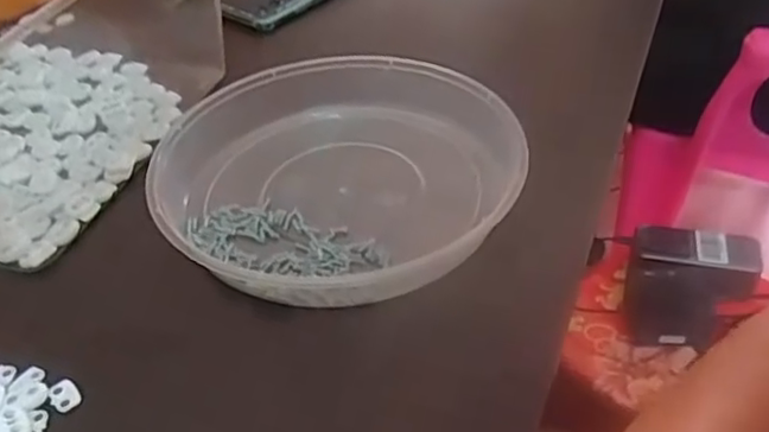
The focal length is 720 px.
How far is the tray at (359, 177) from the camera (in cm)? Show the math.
Opposite edges: (145, 179), (526, 179)
True span ≈ 24.7 cm
Span in the image = 526 − 145 = 381 px
Depth = focal length × true span / span in the image = 720 × 24.7 / 381 = 46.7 cm
